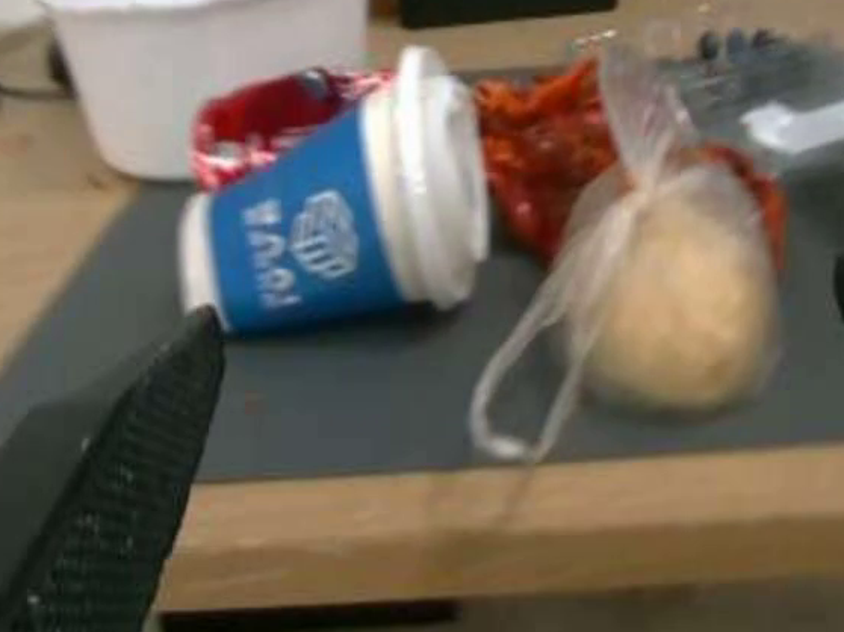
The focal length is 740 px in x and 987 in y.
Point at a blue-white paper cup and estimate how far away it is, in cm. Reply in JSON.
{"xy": [365, 223], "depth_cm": 30.1}
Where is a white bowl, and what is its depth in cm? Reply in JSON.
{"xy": [168, 26], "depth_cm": 41.3}
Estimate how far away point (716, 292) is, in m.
0.266
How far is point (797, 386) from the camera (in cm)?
28.8
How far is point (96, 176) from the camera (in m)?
0.488
